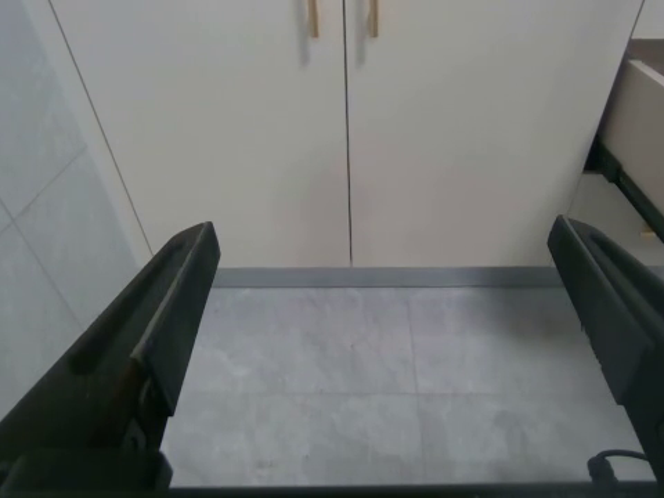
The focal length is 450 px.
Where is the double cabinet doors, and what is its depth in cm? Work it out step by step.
Pixel: (354, 125)
Edges: (105, 133), (592, 133)
Span in pixels = 592 - 105 = 487 px
Physical span ≈ 82.1 cm
Depth = focal length · physical span / span in pixels = 450 · 82.1 / 487 = 75.9 cm
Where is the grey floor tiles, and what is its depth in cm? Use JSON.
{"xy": [368, 360], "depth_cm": 90.4}
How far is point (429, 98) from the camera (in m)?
0.71
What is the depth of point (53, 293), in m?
0.67
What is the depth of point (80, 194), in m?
0.74
